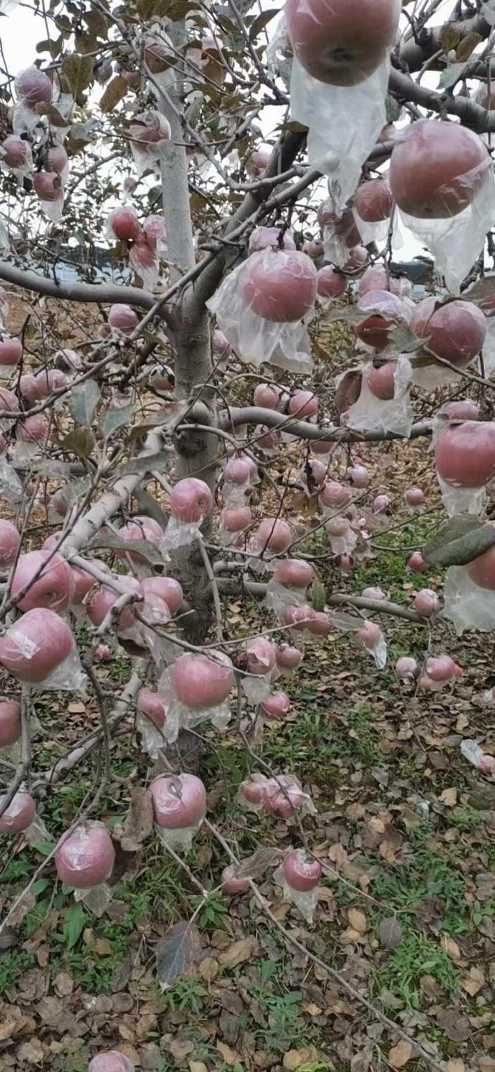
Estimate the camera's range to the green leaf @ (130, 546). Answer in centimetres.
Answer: ~81.4 cm
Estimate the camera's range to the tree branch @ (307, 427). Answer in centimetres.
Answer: ~161.7 cm
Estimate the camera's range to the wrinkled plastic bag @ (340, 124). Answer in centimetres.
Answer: ~65.2 cm
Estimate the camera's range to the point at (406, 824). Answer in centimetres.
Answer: ~212.9 cm
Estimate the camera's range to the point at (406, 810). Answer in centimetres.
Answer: ~217.9 cm
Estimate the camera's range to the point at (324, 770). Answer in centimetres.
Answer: ~231.4 cm
